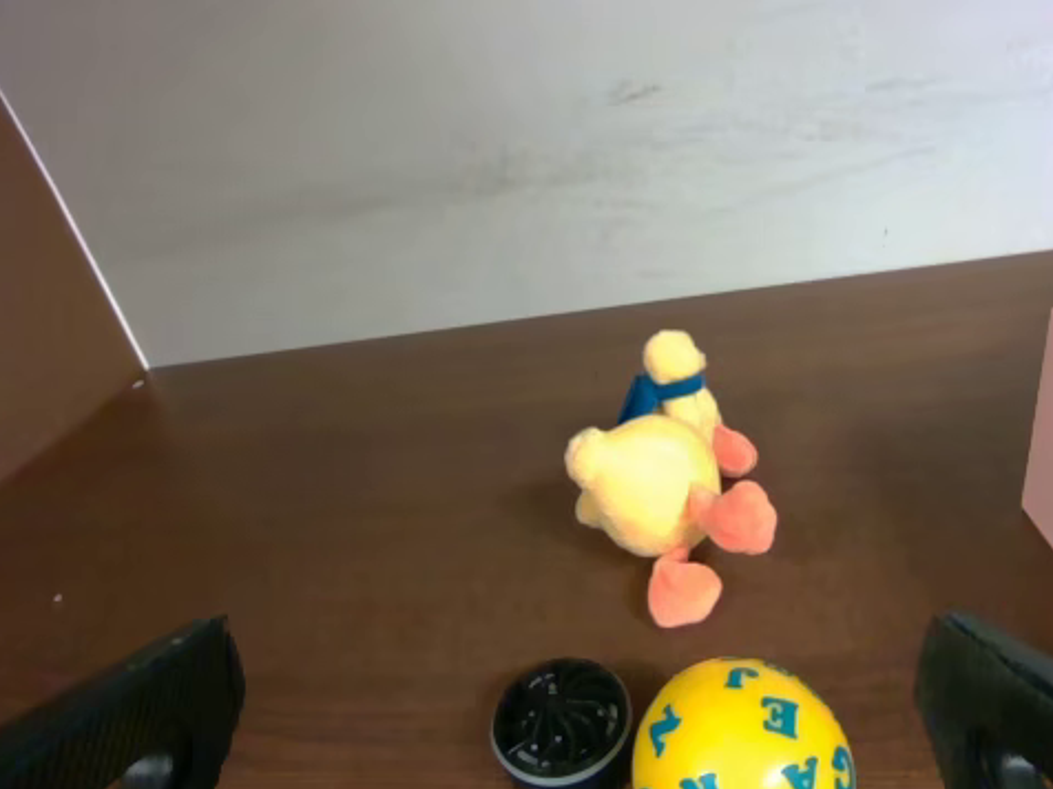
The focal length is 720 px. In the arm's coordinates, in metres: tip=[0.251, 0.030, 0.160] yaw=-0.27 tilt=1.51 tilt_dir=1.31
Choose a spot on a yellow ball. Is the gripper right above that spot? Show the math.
Yellow ball: pixel (742, 737)
Spot straight below the gripper: below the image
Error right in the image: about 0.026 m
Error up in the image: about 0.066 m
Image right, in the arm's axes = (cos(yaw), sin(yaw)) = (cos(-0.27), sin(-0.27)) = (0.964, -0.267)
Image up, in the arm's axes = (-sin(yaw), cos(yaw)) = (0.267, 0.964)
Move = error right * image right + error up * image up = 0.026 * (0.964, -0.267) + 0.066 * (0.267, 0.964) = (0.043, 0.057) m
New position = tip + move = (0.251, 0.030) + (0.043, 0.057) = (0.294, 0.087) m
Length of the move = sqrt(0.043^2 + 0.057^2) = 0.071 m
Lined up (within 0.02 m)? 0.071 >= 0.02, so no
